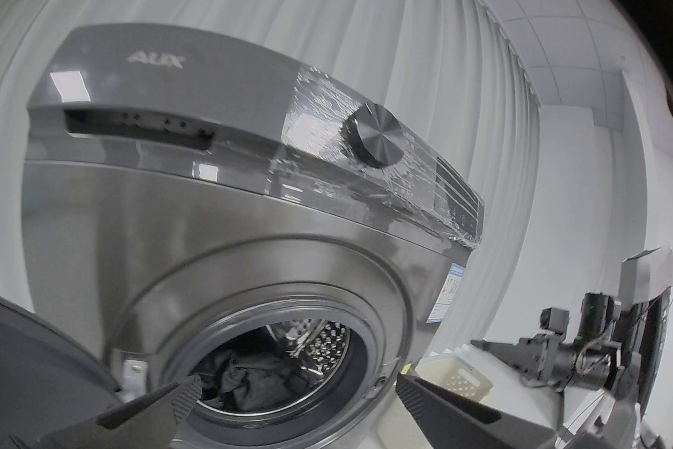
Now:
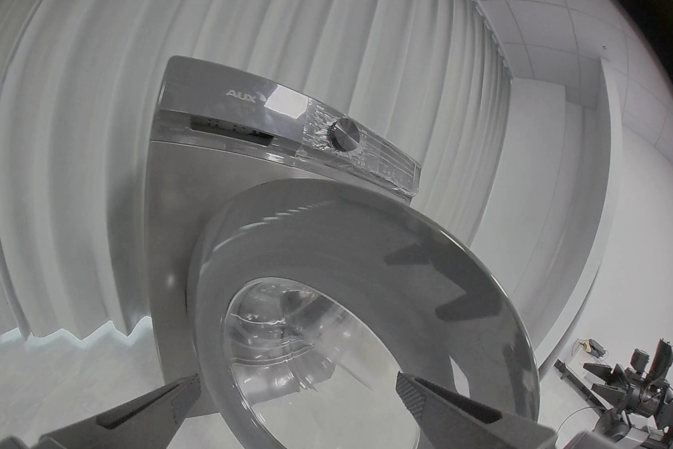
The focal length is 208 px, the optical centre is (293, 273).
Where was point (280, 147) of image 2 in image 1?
[235, 151]
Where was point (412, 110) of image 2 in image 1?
[450, 139]
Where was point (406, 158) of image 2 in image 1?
[468, 189]
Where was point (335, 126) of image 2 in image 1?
[358, 118]
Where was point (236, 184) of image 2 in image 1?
[142, 232]
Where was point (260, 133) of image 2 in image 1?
[189, 125]
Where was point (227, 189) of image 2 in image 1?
[126, 243]
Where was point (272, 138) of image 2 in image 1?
[215, 134]
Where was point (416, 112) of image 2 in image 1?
[454, 140]
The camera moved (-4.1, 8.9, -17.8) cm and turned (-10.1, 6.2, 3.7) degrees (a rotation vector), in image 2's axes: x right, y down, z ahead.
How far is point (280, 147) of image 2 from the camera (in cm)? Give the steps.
In image 1: (235, 151)
Lens distortion: too large to triangulate
Estimated depth ≈ 28.7 cm
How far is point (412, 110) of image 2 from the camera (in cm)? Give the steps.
In image 1: (450, 139)
Lens distortion: too large to triangulate
Estimated depth ≈ 80.4 cm
